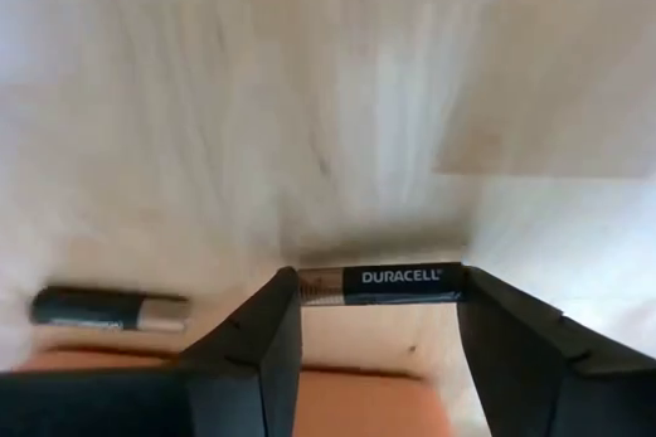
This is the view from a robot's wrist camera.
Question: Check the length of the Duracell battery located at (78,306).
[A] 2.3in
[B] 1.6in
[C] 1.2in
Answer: [B] 1.6in

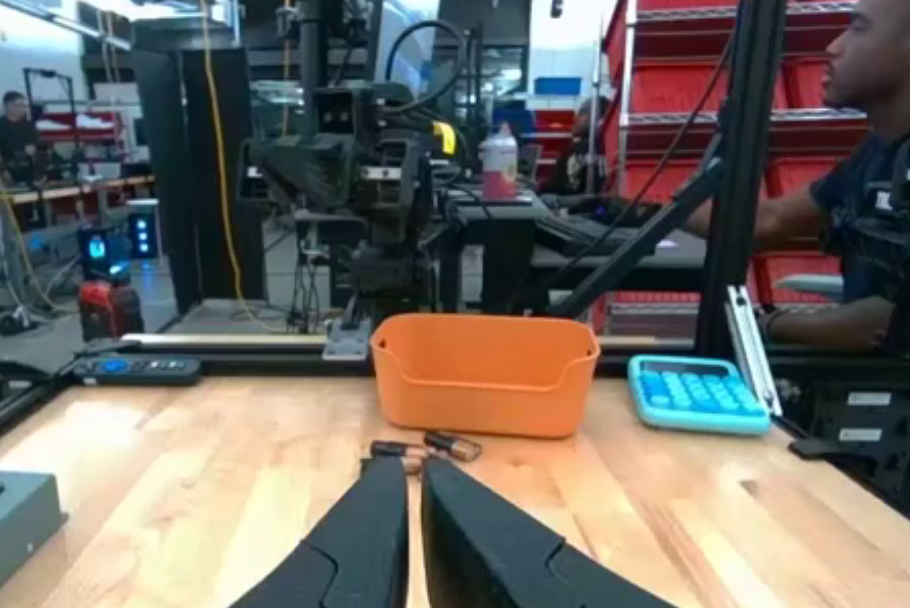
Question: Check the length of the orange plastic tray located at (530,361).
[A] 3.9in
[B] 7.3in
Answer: [B] 7.3in

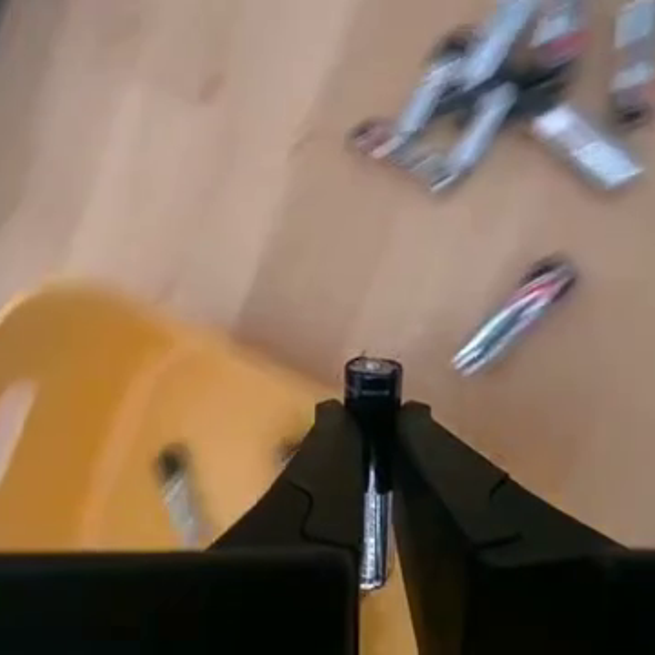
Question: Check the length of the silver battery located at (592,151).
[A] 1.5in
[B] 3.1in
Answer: [A] 1.5in

